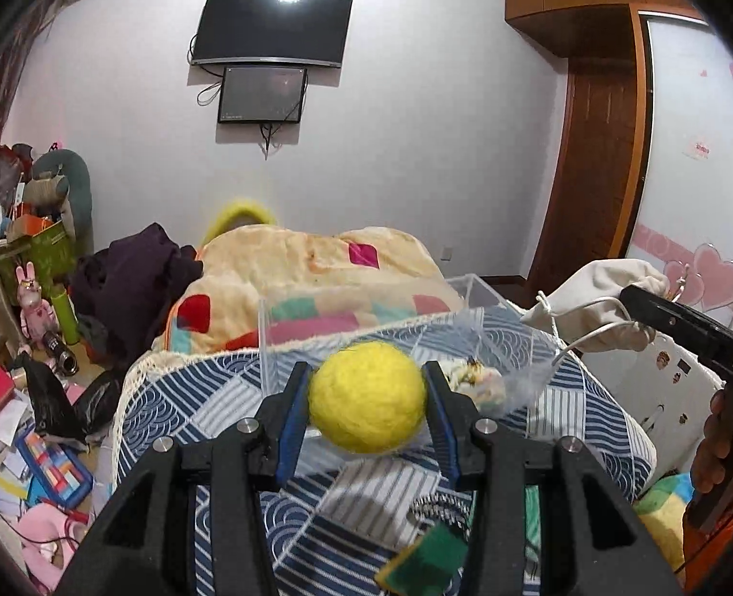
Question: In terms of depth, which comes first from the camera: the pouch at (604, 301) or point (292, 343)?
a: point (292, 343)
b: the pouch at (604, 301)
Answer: b

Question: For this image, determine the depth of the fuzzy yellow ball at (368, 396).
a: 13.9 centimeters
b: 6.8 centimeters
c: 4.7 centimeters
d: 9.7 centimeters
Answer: d

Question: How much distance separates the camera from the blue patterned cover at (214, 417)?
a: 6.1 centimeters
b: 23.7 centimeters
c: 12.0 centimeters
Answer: b

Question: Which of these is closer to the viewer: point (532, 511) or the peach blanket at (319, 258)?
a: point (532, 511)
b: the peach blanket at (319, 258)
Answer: a

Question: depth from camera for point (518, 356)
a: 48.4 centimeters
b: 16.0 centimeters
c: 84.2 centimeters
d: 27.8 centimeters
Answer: d

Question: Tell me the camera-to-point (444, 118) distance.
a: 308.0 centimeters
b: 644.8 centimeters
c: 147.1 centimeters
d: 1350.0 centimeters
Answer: c

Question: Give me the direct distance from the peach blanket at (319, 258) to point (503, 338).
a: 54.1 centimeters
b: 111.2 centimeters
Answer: a

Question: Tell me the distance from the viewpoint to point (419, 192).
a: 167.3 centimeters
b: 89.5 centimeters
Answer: a

